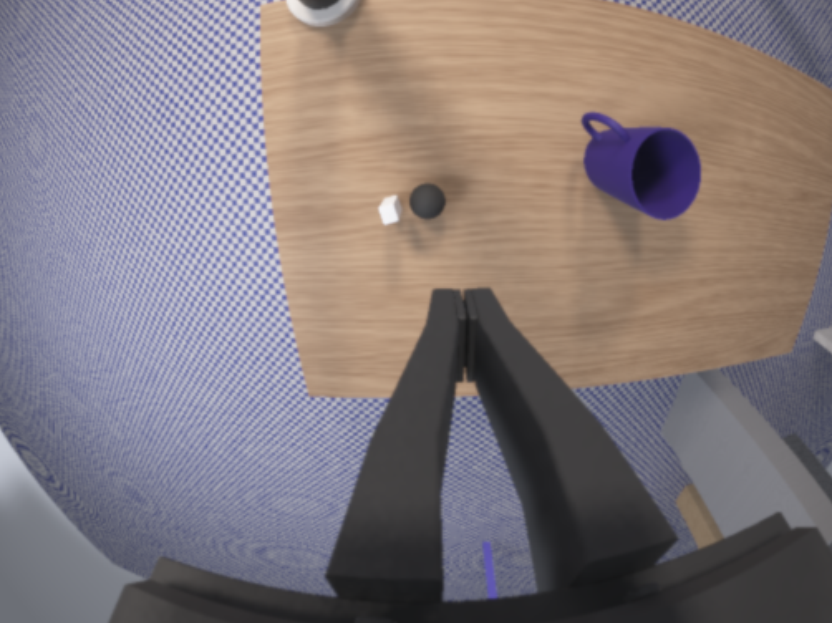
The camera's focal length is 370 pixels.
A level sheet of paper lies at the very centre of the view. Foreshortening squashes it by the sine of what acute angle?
63°.
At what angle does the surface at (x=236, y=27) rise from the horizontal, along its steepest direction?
0°.
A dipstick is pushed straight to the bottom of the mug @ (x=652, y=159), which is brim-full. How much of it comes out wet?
5 in.
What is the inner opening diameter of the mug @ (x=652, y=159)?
4 in.
